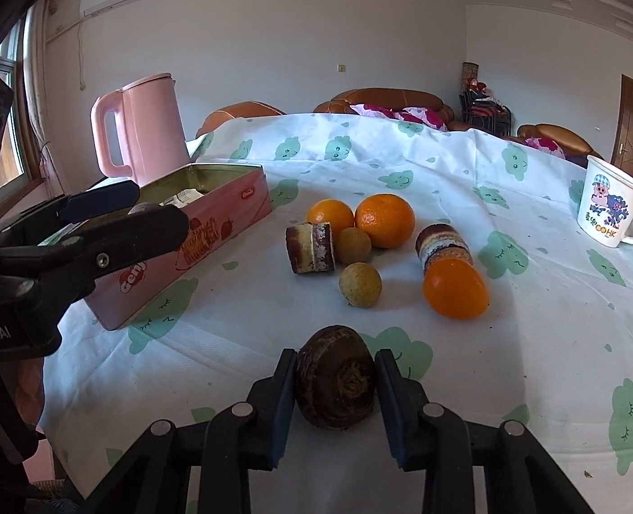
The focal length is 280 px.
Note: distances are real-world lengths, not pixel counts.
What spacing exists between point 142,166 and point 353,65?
116.81 inches

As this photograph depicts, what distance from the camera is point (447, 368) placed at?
0.119 metres

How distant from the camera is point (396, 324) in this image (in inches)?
5.80

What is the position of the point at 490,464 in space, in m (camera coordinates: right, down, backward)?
(0.049, 0.058, -0.050)

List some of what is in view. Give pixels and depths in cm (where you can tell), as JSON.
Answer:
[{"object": "cartoon mug", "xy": [612, 212]}, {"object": "pink kettle", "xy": [139, 128], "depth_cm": 38.6}, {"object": "dark brown round fruit", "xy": [336, 381], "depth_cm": 9.7}]

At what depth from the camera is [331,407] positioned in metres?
0.093

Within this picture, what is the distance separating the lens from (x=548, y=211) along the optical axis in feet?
0.871

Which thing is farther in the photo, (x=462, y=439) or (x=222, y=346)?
(x=222, y=346)

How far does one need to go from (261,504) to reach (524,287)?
20.4cm

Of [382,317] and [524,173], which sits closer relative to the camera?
[382,317]

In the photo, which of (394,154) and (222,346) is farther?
(394,154)

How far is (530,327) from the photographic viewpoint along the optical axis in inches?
5.01

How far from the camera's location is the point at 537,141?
90.99 inches

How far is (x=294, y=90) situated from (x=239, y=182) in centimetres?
267.7

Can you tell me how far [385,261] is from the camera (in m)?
0.195

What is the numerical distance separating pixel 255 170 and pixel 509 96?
15.059 ft

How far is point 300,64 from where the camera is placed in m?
2.259

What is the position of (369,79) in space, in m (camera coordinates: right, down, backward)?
(0.572, -2.091, -2.697)
